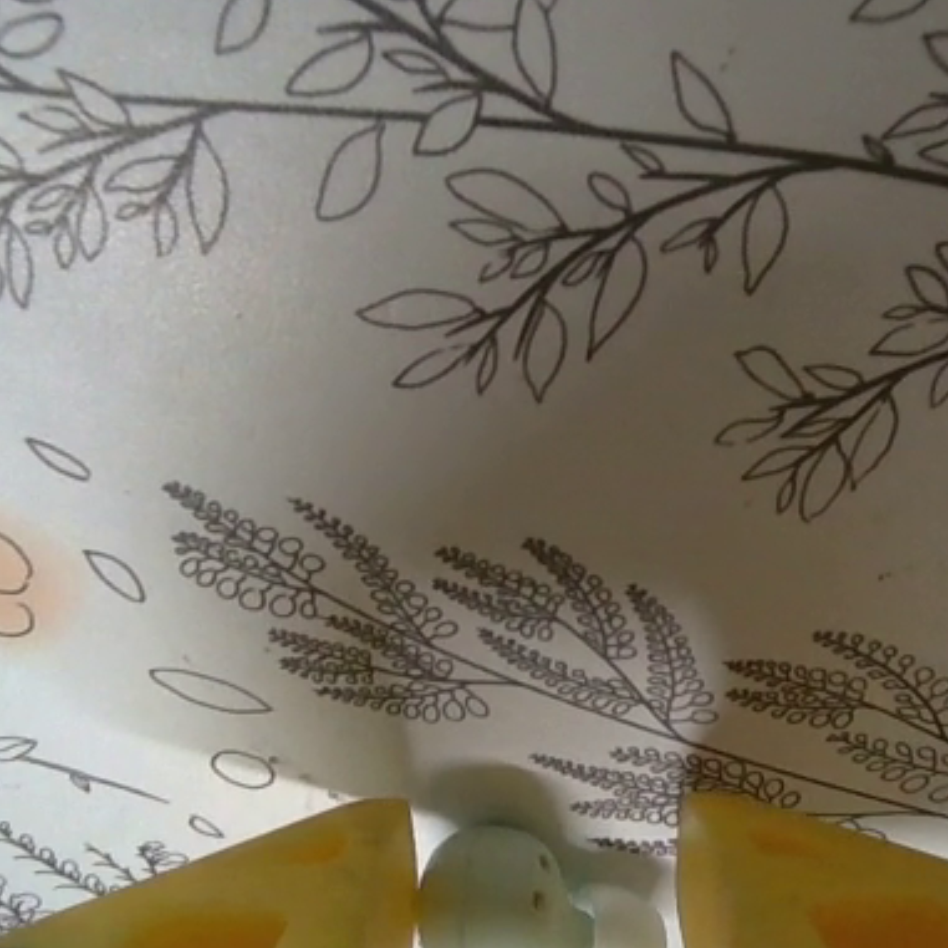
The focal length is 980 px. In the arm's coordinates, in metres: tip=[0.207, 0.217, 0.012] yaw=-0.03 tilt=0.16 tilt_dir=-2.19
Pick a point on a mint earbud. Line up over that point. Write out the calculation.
Mint earbud: pixel (503, 921)
Where the gripper would land: (547, 839)
Gap right in the image ≈ -0.004 m
Gap up in the image ≈ -0.003 m
Image right, in the arm's axes = (cos(yaw), sin(yaw)) = (cos(-0.03), sin(-0.03)) = (1.000, -0.030)
Image up, in the arm's axes = (-sin(yaw), cos(yaw)) = (0.030, 1.000)
Move = gap right × image right + gap up × image up = -0.004 × (1.000, -0.030) + (-0.003) × (0.030, 1.000) = (-0.004, -0.003) m
New position = tip + move = (0.207, 0.217) + (-0.004, -0.003) = (0.203, 0.214) m
Distance to move = √((-0.004)² + (-0.003)²) = 0.005 m
Lined up already (within 0.02 m)? 0.005 < 0.02, so yes
